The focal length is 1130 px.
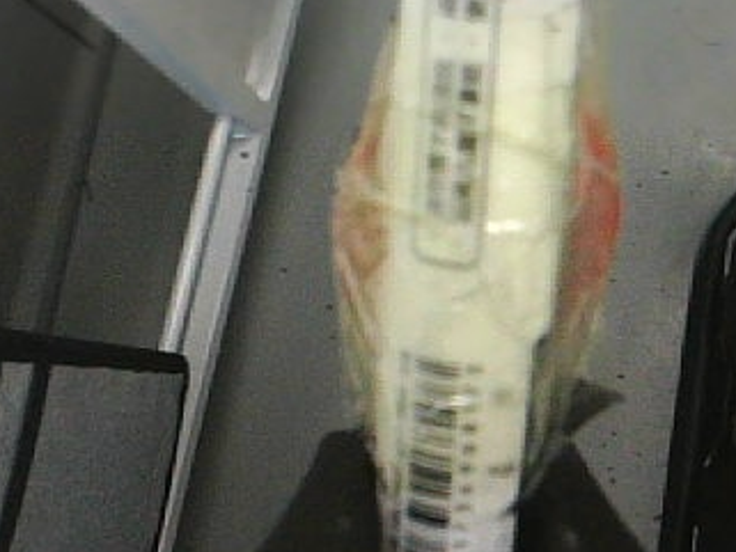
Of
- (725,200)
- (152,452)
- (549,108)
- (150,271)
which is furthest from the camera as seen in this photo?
(150,271)

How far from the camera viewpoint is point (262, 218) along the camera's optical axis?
107.0 centimetres

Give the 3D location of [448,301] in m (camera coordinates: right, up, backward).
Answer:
(0.007, -0.002, -0.094)

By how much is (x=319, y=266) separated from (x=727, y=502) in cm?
41.5

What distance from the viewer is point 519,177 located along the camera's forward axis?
89mm

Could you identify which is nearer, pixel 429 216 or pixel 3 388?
pixel 429 216

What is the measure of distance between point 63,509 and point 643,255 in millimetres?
648

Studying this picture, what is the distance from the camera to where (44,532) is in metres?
0.482

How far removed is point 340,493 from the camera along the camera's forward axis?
0.100 metres

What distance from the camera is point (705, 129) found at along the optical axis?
101.2cm

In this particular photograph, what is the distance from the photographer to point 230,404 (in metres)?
1.050

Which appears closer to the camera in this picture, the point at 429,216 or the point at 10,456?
the point at 429,216

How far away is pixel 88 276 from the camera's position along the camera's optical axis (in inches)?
43.07

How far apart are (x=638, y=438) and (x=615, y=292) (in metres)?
0.130

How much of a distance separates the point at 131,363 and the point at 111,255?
0.570 m

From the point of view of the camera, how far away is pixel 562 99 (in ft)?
0.286

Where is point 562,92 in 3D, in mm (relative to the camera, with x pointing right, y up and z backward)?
(15, 14, -87)

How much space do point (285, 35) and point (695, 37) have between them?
0.506 m

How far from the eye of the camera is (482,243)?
9.1 cm

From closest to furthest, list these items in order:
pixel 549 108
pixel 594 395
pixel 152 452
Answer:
1. pixel 549 108
2. pixel 594 395
3. pixel 152 452

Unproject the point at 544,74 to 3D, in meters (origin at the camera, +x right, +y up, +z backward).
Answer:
(0.014, 0.016, -0.086)

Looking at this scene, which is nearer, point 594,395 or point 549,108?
point 549,108

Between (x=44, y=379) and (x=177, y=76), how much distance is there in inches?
6.83
